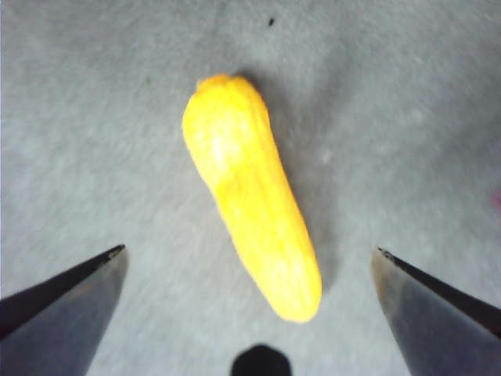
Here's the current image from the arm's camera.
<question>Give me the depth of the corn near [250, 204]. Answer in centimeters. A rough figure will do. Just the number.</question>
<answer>17</answer>
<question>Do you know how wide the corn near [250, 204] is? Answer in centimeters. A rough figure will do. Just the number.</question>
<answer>4</answer>
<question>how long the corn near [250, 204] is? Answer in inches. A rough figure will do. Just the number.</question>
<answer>5</answer>
